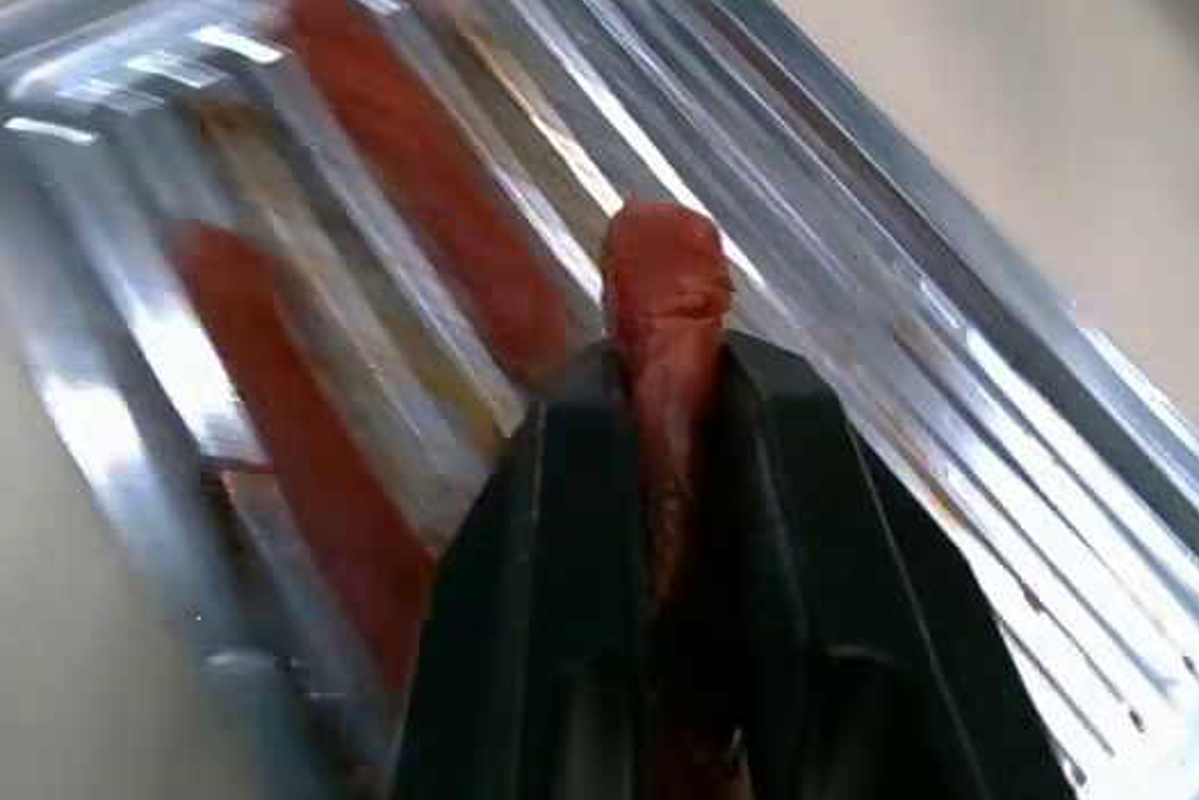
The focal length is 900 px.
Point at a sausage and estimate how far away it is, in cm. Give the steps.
Location: (315, 450)
Endpoints: (271, 472), (347, 431)
Size in the image = √((347 − 271)² + (472 − 431)²) = 86 px
True size ≈ 1.2 cm
Distance from the camera = focal length × true size ÷ size in the image = 900 × 1.2 ÷ 86 = 12.6 cm
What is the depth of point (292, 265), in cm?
14.9
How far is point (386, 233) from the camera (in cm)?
15.3
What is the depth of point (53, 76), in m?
0.16
